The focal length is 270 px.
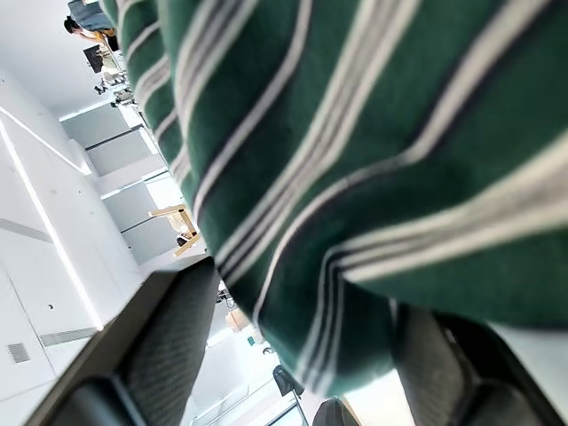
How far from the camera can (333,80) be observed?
63mm

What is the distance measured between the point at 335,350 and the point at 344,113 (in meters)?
0.063

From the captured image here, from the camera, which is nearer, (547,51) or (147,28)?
(547,51)

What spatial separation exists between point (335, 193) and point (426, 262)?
1.06 inches

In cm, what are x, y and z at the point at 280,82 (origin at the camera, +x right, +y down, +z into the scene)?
(-0.2, -3.8, 6.8)

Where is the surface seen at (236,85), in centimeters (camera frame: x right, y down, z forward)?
(-1.4, -3.8, 7.1)

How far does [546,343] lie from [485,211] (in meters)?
0.035

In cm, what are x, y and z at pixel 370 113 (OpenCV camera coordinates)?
(1.8, -2.7, 6.1)

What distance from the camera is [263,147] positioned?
7.2 centimetres

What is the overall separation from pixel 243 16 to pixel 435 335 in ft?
0.287

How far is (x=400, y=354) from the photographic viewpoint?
0.230 ft

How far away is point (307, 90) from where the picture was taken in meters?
0.067

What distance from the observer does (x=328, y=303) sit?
73 mm

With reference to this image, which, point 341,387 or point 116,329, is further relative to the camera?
point 341,387

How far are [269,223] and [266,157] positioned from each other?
0.059 ft

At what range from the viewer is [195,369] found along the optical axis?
2.93 inches

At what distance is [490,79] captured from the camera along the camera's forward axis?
0.051 meters

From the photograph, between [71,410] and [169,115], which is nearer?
[71,410]

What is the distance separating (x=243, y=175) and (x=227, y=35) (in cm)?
3.5

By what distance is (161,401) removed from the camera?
0.063 meters

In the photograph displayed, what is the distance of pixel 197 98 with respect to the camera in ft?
0.244
